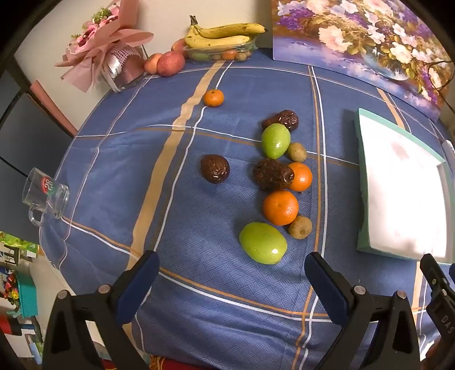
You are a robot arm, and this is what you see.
Question: How broad is the green apple near (261, 240)?
Answer: Around 4.7cm

Question: So how far away from us is the wrinkled brown avocado near (270, 174) in this picture?
Answer: Around 17.9cm

Question: What's the distance from my viewpoint to the green apple near (261, 240)?
Answer: Around 15.7cm

